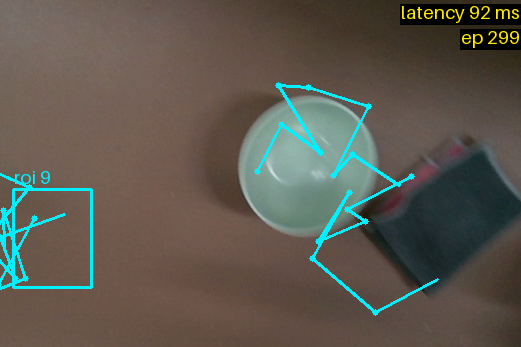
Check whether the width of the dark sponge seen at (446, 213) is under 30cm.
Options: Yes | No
Yes

